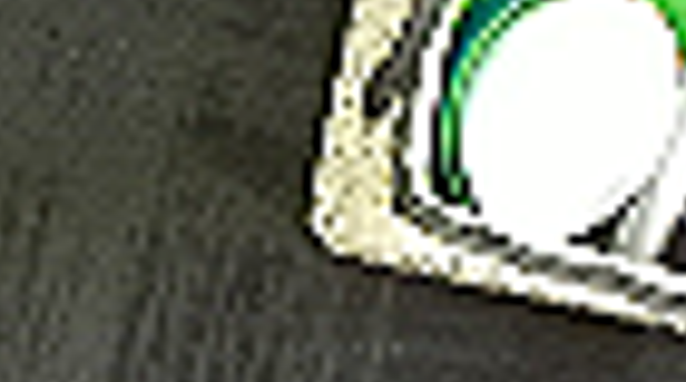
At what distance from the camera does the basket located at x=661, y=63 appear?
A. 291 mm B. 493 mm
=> B.
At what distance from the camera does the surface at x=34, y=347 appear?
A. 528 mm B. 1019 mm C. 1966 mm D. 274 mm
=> A.
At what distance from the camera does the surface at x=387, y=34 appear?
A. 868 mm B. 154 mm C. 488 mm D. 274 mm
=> C.
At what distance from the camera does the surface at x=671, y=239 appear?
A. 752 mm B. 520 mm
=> B.
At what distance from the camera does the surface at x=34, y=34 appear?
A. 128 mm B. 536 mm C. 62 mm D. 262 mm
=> B.
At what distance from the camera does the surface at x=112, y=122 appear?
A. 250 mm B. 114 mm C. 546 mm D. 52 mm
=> C.
